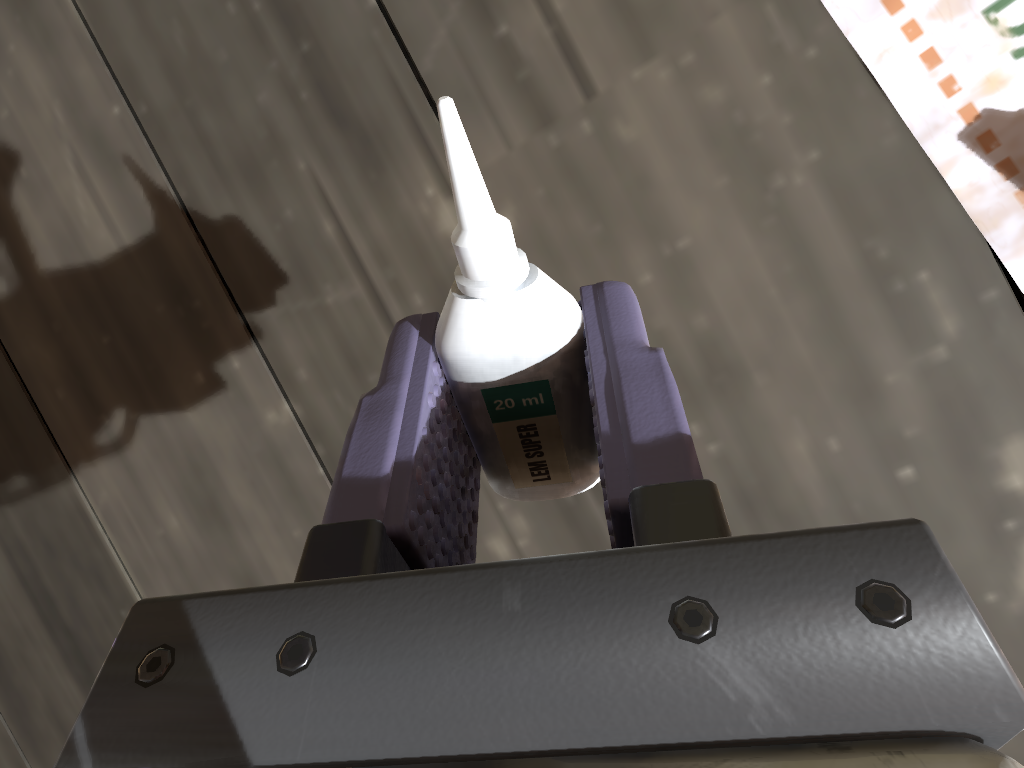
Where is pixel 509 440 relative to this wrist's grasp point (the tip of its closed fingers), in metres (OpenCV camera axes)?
(-0.004, 0.016, -0.011)

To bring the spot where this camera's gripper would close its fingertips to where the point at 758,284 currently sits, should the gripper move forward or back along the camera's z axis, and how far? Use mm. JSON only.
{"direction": "forward", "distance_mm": 152}

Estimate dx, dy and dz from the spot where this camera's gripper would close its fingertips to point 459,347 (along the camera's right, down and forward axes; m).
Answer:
(-0.013, -0.002, -0.025)

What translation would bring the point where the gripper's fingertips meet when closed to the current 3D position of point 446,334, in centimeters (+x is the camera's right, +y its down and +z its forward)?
(-1.5, -0.5, -2.4)

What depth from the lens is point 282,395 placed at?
14.01 inches

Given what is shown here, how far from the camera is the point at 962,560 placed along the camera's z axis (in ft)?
0.920

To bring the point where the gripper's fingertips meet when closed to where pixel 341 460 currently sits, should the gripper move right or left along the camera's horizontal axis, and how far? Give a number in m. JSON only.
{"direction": "left", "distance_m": 0.031}

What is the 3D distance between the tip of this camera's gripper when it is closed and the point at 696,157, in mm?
202

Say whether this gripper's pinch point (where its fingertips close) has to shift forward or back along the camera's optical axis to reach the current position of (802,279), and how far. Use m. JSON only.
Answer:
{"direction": "forward", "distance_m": 0.147}

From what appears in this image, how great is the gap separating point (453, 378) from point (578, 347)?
0.025 metres

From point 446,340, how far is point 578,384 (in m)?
0.027

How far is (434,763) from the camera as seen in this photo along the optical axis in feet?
0.188

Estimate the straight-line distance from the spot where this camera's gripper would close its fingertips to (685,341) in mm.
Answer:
185

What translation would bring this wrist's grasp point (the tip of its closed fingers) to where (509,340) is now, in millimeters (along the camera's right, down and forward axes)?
(-3, -3, -27)

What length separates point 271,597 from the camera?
0.233 feet

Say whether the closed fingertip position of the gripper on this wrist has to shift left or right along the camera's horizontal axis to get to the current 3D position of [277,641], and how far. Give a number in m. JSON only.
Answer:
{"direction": "left", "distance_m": 0.030}

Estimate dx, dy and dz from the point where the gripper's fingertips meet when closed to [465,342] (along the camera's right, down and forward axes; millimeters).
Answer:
(-11, -3, -26)

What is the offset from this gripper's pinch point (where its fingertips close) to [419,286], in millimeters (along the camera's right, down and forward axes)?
(-54, -50, 192)

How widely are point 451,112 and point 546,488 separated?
81 mm

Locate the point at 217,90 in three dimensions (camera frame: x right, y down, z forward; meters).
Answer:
(-0.168, -0.168, 0.334)
